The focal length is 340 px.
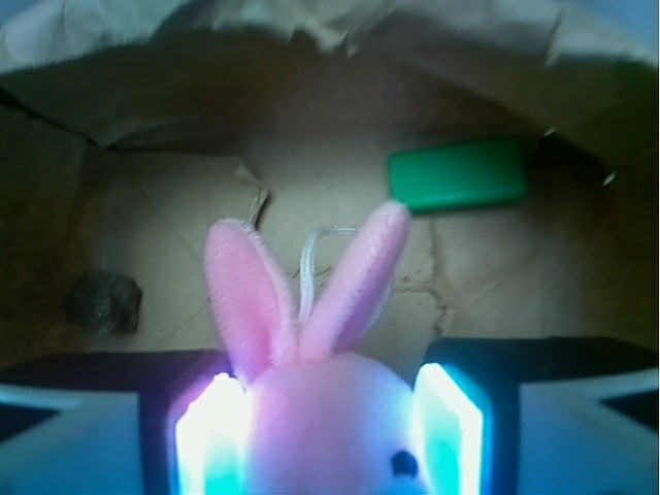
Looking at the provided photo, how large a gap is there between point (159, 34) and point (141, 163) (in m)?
0.129

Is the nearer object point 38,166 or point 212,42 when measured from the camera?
point 212,42

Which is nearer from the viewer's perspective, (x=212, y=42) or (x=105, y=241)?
(x=212, y=42)

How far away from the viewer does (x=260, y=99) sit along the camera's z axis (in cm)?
16.8

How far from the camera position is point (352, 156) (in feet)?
0.608

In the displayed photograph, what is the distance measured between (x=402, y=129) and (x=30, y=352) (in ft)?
0.744

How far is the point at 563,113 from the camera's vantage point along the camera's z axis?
0.098 meters

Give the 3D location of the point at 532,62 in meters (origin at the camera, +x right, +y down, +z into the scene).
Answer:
(0.055, -0.048, 0.080)

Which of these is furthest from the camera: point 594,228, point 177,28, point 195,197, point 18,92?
point 195,197

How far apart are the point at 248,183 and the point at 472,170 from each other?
114 millimetres

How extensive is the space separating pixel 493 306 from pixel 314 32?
15.1cm

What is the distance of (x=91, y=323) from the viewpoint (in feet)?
0.546

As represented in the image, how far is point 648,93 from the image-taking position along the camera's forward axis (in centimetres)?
6.8

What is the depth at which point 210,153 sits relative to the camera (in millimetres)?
192

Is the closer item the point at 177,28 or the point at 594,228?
the point at 177,28

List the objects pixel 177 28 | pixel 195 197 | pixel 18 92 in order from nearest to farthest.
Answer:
pixel 177 28, pixel 18 92, pixel 195 197

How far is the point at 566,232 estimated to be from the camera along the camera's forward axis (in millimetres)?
158

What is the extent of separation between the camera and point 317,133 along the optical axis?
0.185 meters

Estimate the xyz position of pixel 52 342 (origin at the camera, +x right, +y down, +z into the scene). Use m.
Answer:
(-0.144, 0.050, 0.177)

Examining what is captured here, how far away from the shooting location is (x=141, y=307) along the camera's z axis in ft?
0.633

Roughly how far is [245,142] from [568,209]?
17.0 centimetres

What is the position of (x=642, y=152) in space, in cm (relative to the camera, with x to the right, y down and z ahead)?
(10.1, -3.0, 9.3)
